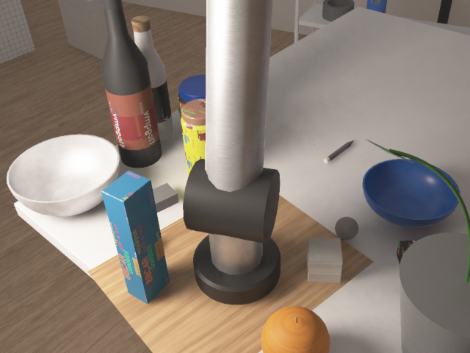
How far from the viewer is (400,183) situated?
34.26 inches

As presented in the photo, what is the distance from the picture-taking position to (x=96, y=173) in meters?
0.924

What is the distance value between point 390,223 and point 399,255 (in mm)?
78

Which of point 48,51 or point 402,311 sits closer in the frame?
point 402,311

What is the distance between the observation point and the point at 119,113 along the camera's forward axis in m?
0.882

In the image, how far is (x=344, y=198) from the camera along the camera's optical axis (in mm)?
865

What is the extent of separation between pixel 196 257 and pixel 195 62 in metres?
2.707

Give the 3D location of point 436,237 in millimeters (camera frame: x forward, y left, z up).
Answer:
(612, -234, -70)

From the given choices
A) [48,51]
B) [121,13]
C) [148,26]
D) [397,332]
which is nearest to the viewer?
[397,332]

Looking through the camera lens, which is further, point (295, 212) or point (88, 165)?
point (88, 165)

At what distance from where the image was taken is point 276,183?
0.662m

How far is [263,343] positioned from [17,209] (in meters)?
0.512

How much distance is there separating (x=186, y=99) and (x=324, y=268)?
37.4 cm

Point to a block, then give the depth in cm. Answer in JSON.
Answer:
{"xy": [164, 197], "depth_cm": 85.6}

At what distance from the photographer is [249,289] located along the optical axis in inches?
27.10

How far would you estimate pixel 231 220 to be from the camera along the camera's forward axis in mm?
627

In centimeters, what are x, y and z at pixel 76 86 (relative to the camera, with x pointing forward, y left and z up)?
(313.3, 94.0, 53.5)

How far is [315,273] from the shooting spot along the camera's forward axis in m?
0.721
